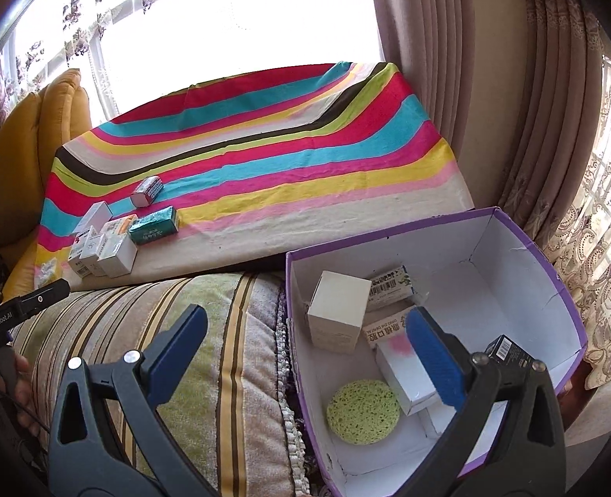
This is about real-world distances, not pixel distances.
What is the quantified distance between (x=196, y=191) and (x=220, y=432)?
13.47 inches

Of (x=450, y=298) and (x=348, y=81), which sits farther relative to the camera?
(x=348, y=81)

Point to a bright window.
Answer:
(233, 35)

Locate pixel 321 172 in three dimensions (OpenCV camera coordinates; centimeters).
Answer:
(2.4, -11.3, 35.0)

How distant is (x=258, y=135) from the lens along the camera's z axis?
0.498m

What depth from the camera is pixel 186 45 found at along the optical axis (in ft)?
1.572

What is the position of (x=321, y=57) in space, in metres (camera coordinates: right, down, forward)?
(0.049, -0.579, 0.566)

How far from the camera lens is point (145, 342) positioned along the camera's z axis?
0.138m

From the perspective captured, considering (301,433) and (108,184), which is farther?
(108,184)

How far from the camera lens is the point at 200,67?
0.547 meters

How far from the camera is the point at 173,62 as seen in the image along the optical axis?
0.510 metres

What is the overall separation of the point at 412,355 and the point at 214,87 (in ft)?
2.556

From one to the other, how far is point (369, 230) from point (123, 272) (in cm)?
30.5

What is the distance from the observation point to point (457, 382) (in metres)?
0.058

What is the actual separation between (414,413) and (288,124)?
1.990 ft

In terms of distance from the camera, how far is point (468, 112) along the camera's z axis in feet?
1.654

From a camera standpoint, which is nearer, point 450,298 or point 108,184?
point 450,298

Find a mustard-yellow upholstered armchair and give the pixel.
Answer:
(37, 149)

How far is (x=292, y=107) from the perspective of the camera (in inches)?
22.89
